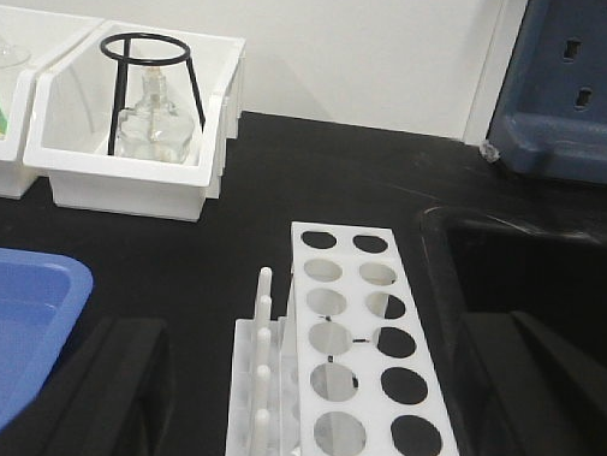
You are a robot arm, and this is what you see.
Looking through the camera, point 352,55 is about 73 cm away.
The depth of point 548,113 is 72 cm.
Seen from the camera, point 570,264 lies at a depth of 61 cm.
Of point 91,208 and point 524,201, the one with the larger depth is point 524,201.
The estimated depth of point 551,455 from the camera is 8 cm.
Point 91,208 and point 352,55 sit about 37 cm from each other.
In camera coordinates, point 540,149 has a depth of 66 cm.
